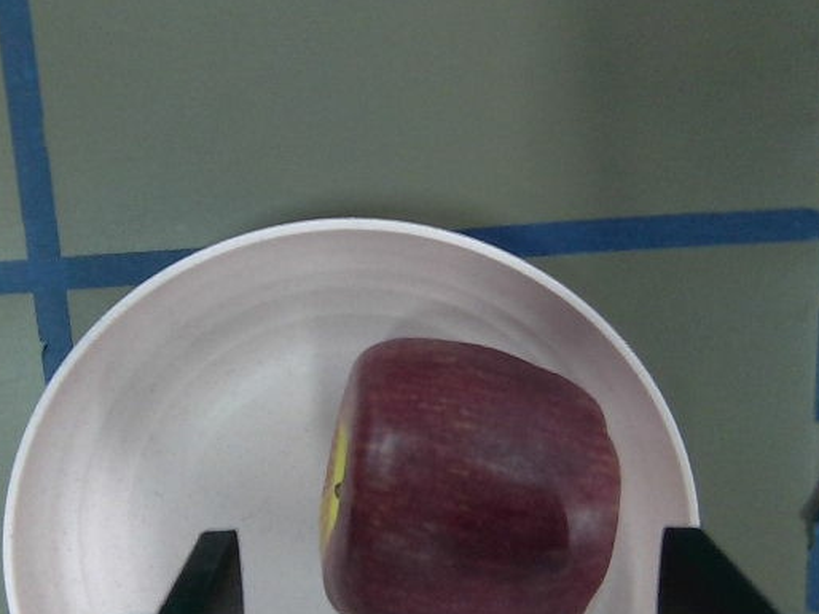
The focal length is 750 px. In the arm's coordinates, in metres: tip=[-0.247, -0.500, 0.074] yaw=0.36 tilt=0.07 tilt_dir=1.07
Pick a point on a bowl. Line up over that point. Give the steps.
Bowl: at (182, 425)
Spot straight below the gripper: (449, 554)
Error right in the picture ~ -0.073 m
Error up in the picture ~ 0.014 m
Picture right, in the arm's axes = (cos(yaw), sin(yaw)) = (cos(0.36), sin(0.36)) = (0.936, 0.352)
Picture up, in the arm's axes = (-sin(yaw), cos(yaw)) = (-0.352, 0.936)
Move = error right * picture right + error up * picture up = -0.073 * (0.936, 0.352) + 0.014 * (-0.352, 0.936) = (-0.073, -0.013) m
New position = tip + move = (-0.247, -0.500) + (-0.073, -0.013) = (-0.320, -0.513) m
Distance to move = sqrt((-0.073)**2 + (-0.013)**2) = 0.074 m
Lined up before moving (within 0.02 m)? 0.074 >= 0.02, so no
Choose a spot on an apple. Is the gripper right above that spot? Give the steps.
Apple: at (472, 491)
Spot straight below the gripper: (449, 554)
Error right in the picture ~ 0.005 m
Error up in the picture ~ 0.014 m
Picture right, in the arm's axes = (cos(yaw), sin(yaw)) = (cos(0.36), sin(0.36)) = (0.936, 0.352)
Picture up, in the arm's axes = (-sin(yaw), cos(yaw)) = (-0.352, 0.936)
Move = error right * picture right + error up * picture up = 0.005 * (0.936, 0.352) + 0.014 * (-0.352, 0.936) = (0.000, 0.015) m
New position = tip + move = (-0.247, -0.500) + (0.000, 0.015) = (-0.247, -0.485) m
Distance to move = sqrt(0.000**2 + 0.015**2) = 0.015 m
Lined up (within 0.02 m)? 0.015 < 0.02, so yes
